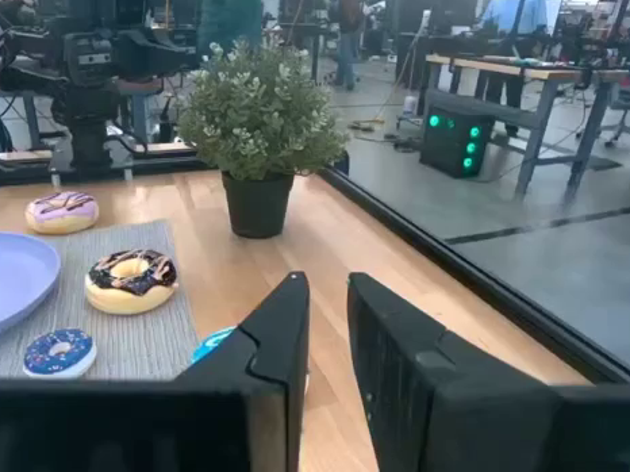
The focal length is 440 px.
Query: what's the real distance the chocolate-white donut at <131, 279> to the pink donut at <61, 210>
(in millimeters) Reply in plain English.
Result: Going straight from the chocolate-white donut at <131, 279> to the pink donut at <61, 210> covers 201 millimeters.
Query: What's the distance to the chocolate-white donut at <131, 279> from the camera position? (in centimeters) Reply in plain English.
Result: The camera sees the chocolate-white donut at <131, 279> at a depth of 38.9 centimeters.
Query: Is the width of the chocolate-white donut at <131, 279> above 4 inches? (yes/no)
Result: no
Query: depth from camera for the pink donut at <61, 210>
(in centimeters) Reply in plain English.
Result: The distance from the camera to the pink donut at <61, 210> is 52.4 centimeters.
